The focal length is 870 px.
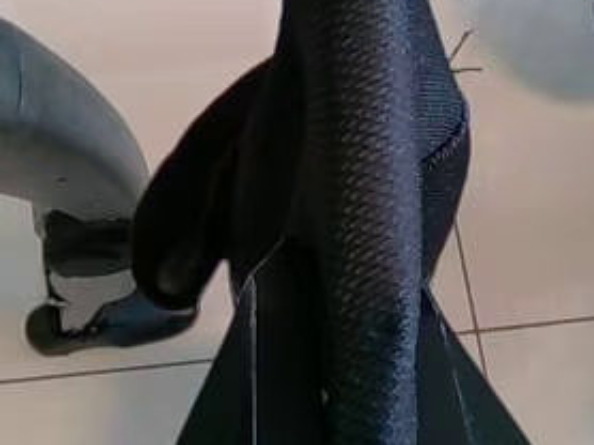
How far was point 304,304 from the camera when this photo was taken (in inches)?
3.12

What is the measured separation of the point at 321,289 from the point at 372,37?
0.076ft

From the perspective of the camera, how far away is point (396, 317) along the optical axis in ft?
0.233

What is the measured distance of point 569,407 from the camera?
0.872 m

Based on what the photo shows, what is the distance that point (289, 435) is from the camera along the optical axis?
0.069 metres

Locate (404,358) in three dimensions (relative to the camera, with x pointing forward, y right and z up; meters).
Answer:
(0.071, 0.009, -0.011)

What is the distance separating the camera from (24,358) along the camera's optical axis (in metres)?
0.840

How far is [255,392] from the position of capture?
71 mm

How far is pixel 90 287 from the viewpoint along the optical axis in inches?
25.43

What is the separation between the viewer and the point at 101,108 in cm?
49.0

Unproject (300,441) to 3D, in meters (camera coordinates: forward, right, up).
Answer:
(0.068, 0.000, -0.017)

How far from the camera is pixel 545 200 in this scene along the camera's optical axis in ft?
2.982

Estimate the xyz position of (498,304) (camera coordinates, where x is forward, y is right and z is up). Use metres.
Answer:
(0.890, 0.202, -0.081)
